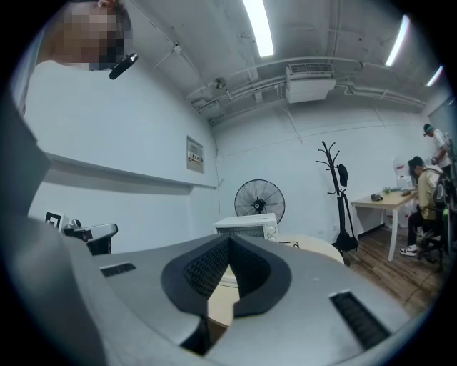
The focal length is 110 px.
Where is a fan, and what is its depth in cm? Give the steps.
Position in the image: (258, 196)
Edges: (236, 195), (284, 203)
Apparent span = √((284 − 236)² + (203 − 195)²) = 49 px
True span ≈ 73.9 cm
Distance from the camera = focal length × true span ÷ apparent span = 110 × 73.9 ÷ 49 = 165.9 cm
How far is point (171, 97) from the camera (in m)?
1.323
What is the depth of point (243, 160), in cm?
217.3
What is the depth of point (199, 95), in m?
1.718
